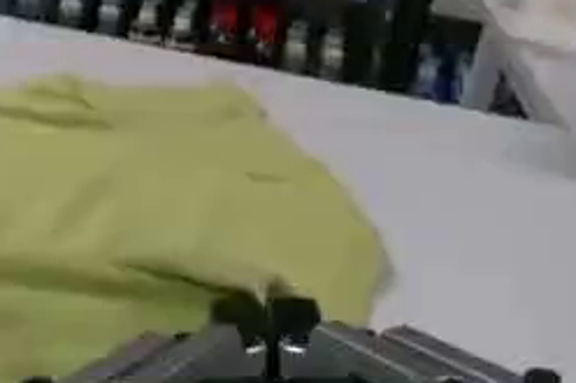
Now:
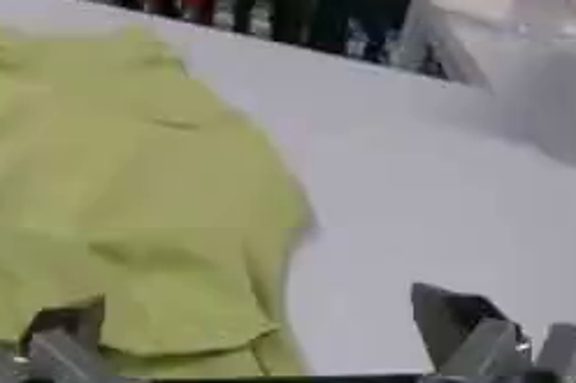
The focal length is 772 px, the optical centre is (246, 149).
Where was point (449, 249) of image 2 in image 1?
[524, 298]
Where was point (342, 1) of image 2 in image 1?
[413, 27]
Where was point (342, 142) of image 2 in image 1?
[418, 189]
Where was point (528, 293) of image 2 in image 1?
out of view
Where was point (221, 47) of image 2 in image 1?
[299, 93]
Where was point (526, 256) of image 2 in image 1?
out of view
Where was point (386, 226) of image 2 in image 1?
[462, 275]
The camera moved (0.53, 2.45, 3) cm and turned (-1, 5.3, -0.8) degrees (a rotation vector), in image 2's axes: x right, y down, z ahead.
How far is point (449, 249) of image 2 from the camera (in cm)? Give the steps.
Same point in image 1: (524, 298)
Lens distortion: small
Corrected for the turn = (524, 298) rotated by (1, -5.3, 0.8) degrees = (443, 283)
Shift in y = 283 − 249 = 34 px
Pixels from centre = 283 − 149 = 134 px
Depth = (focal length × move down − pixels from centre × move ahead) ÷ shift = (772 × 2.45 − 134 × 3) ÷ 34 = (1891.4 − 402) ÷ 34 = 1489.4 ÷ 34 = 43.8 cm
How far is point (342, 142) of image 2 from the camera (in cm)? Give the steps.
Same point in image 1: (418, 189)
Lens distortion: small
Corrected for the turn = (418, 189) rotated by (1, -5.3, 0.8) degrees = (344, 177)
Shift in y = 177 − 142 = 35 px
Pixels from centre = 177 − 149 = 28 px
Depth = (focal length × move down − pixels from centre × move ahead) ÷ shift = (772 × 2.45 − 28 × 3) ÷ 35 = (1891.4 − 84) ÷ 35 = 1807.4 ÷ 35 = 51.6 cm
